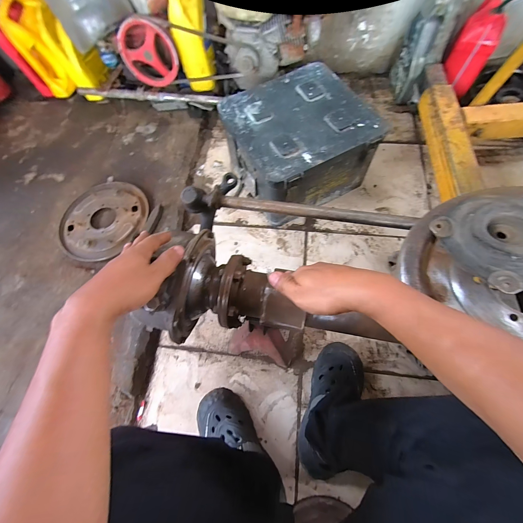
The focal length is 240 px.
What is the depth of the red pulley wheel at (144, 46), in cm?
82.1
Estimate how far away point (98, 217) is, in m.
0.810
